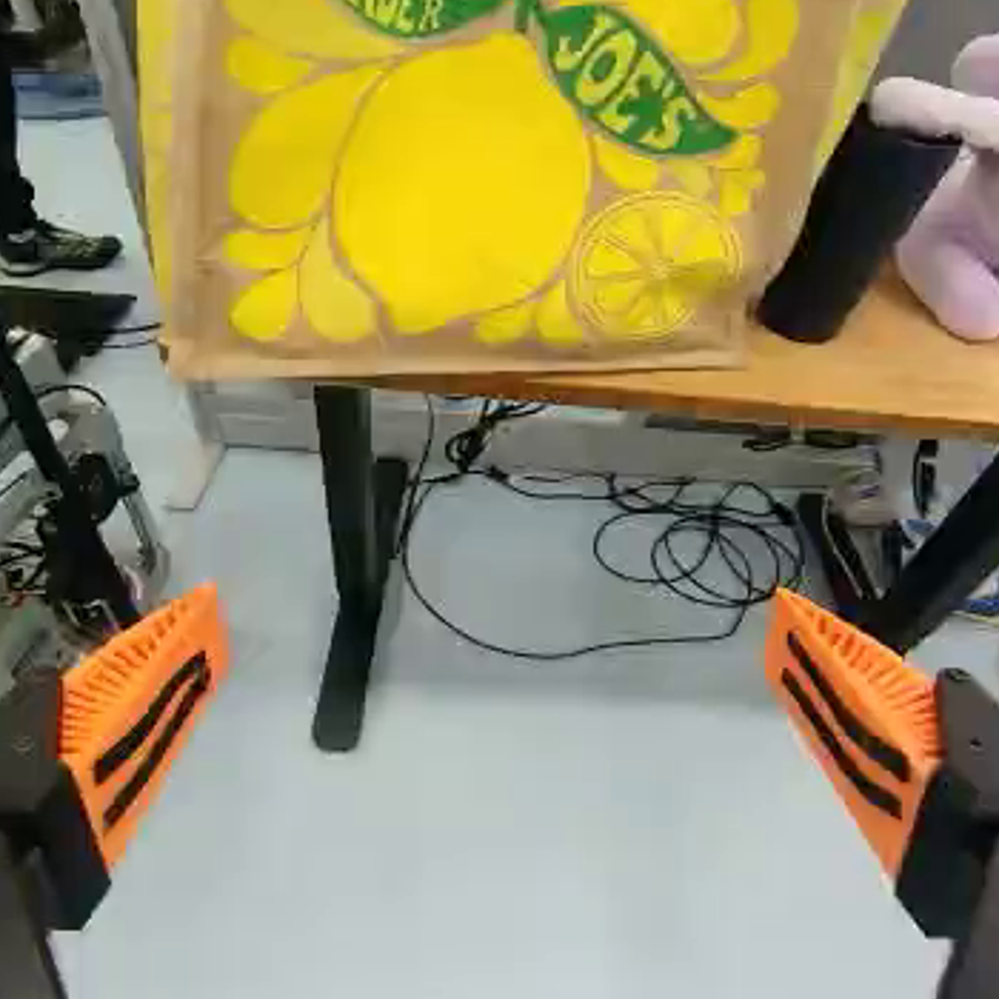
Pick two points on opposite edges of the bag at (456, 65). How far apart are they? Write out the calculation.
Real size ≈ 43.6 cm
Edges: (141, 65), (874, 65)
Size in the image = 874 - 141 = 733 px
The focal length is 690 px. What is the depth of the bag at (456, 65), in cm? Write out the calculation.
Depth = focal length × real size / size in the image = 690 × 43.6 / 733 = 41.0 cm
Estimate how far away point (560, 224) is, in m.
0.472
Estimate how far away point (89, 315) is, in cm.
162.3
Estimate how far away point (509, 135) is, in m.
0.454
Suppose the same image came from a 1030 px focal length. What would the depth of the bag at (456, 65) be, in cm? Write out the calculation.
Depth = focal length × real size / size in the image = 1030 × 43.6 / 733 = 61.3 cm
